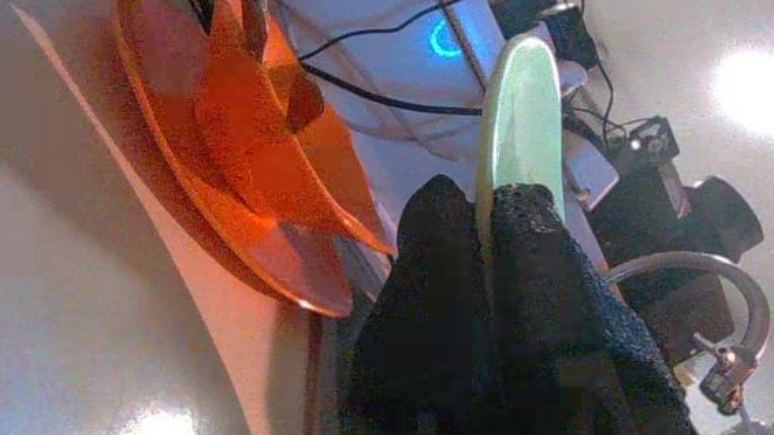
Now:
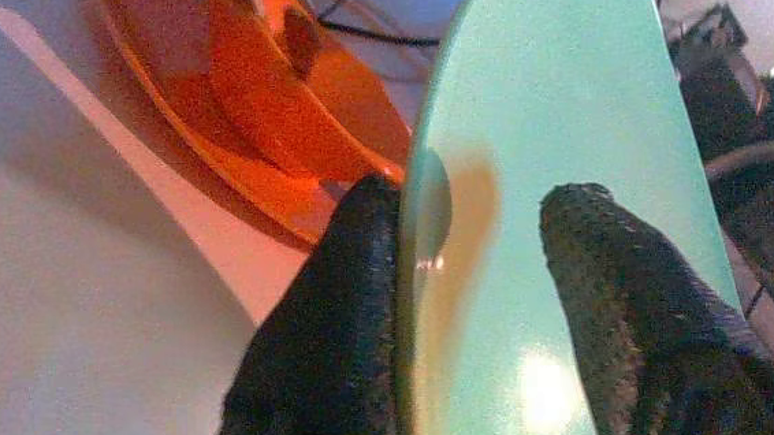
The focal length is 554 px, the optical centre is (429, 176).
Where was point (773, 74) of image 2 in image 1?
[696, 187]
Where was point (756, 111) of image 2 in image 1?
[678, 217]
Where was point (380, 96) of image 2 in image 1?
[346, 146]
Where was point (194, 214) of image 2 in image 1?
[166, 238]
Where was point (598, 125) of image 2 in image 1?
hidden
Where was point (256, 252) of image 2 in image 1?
[215, 283]
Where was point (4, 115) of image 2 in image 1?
[14, 117]
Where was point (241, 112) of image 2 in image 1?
[220, 143]
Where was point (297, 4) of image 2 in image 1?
[285, 46]
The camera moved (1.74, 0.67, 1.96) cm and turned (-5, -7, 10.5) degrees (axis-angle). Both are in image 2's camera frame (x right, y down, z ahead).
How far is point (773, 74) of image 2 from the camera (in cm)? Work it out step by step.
Same point in image 1: (696, 187)
Lens distortion: small
With the camera's turn undone = (696, 187) rotated by (5, 7, -10.5) degrees = (779, 79)
Disparity in x = 779 - 773 = 6 px, too small to triangulate
Estimated depth ≈ 71.6 cm
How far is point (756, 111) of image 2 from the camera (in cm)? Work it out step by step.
Same point in image 1: (678, 217)
Lens distortion: small
With the camera's turn undone = (678, 217) rotated by (5, 7, -10.5) degrees = (764, 114)
Disparity in x = 764 - 756 = 8 px, too small to triangulate
Estimated depth ≈ 66.4 cm
